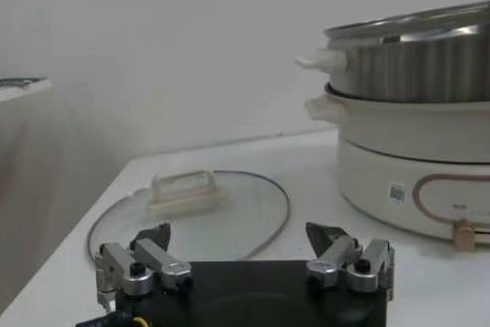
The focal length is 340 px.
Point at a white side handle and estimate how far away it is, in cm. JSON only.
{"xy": [327, 61], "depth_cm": 37.0}
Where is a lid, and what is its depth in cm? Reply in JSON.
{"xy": [224, 207], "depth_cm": 49.4}
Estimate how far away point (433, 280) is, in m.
0.305
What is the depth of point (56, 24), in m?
0.723
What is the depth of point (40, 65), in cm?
75.2
